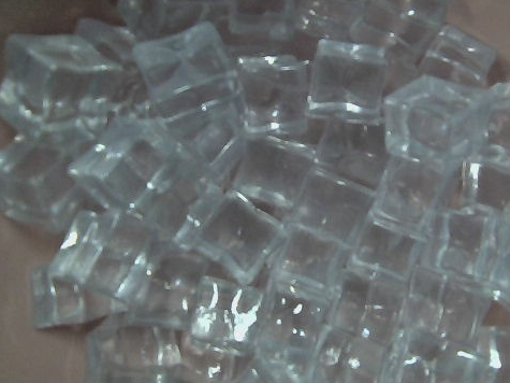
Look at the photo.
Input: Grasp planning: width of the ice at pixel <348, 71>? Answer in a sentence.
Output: The width across the ice at pixel <348, 71> works out to 2.3 centimetres.
